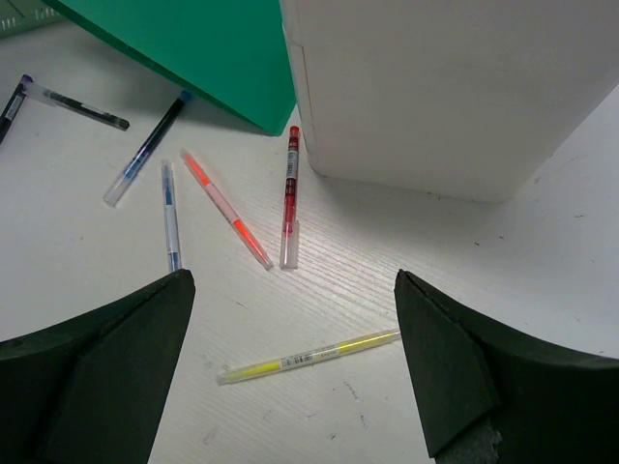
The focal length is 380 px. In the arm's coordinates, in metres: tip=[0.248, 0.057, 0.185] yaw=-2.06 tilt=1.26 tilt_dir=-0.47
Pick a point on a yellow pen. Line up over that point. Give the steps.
Yellow pen: at (360, 343)
Going straight down, the gripper lands at: (319, 335)
Gap right in the image ≈ 0.033 m
Gap up in the image ≈ -0.007 m
Image right, in the arm's axes = (cos(yaw), sin(yaw)) = (cos(-2.06), sin(-2.06)) = (-0.470, -0.883)
Image up, in the arm's axes = (-sin(yaw), cos(yaw)) = (0.883, -0.470)
Move = gap right × image right + gap up × image up = 0.033 × (-0.470, -0.883) + (-0.007) × (0.883, -0.470) = (-0.022, -0.026) m
Target = tip + move = (0.248, 0.057) + (-0.022, -0.026) = (0.226, 0.031) m
Length of the move = √((-0.022)² + (-0.026)²) = 0.034 m
Lined up already (within 0.02 m)? 0.034 ≥ 0.02, so no
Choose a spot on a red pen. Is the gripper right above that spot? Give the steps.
Red pen: at (288, 251)
Going straight down, the gripper lands at: (319, 335)
Gap right in the image ≈ -0.026 m
Gap up in the image ≈ 0.071 m
Image right, in the arm's axes = (cos(yaw), sin(yaw)) = (cos(-2.06), sin(-2.06)) = (-0.470, -0.883)
Image up, in the arm's axes = (-sin(yaw), cos(yaw)) = (0.883, -0.470)
Move = gap right × image right + gap up × image up = -0.026 × (-0.470, -0.883) + 0.071 × (0.883, -0.470) = (0.075, -0.010) m
Target = tip + move = (0.248, 0.057) + (0.075, -0.010) = (0.323, 0.047) m
Length of the move = √(0.075² + (-0.010)²) = 0.076 m
Lined up (within 0.02 m)? 0.076 ≥ 0.02, so no
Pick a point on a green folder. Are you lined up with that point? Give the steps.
Green folder: at (220, 48)
Going straight down, the gripper lands at: (319, 335)
Gap right in the image ≈ -0.093 m
Gap up in the image ≈ 0.268 m
Image right, in the arm's axes = (cos(yaw), sin(yaw)) = (cos(-2.06), sin(-2.06)) = (-0.470, -0.883)
Image up, in the arm's axes = (-sin(yaw), cos(yaw)) = (0.883, -0.470)
Move = gap right × image right + gap up × image up = -0.093 × (-0.470, -0.883) + 0.268 × (0.883, -0.470) = (0.280, -0.044) m
Target = tip + move = (0.248, 0.057) + (0.280, -0.044) = (0.528, 0.013) m
Length of the move = √(0.280² + (-0.044)²) = 0.283 m
Lined up (within 0.02 m)? 0.283 ≥ 0.02, so no
